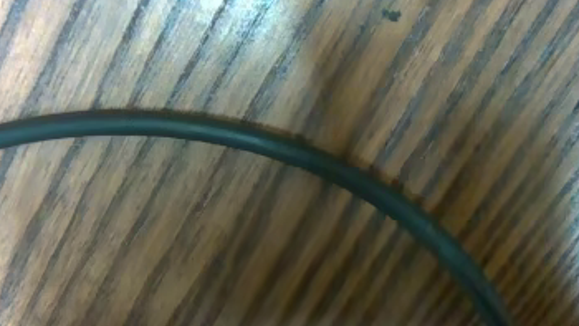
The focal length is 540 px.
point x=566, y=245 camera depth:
3.3 inches.
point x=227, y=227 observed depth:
3.7 inches.
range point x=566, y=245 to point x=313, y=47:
2.1 inches.
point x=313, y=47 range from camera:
3.3 inches.
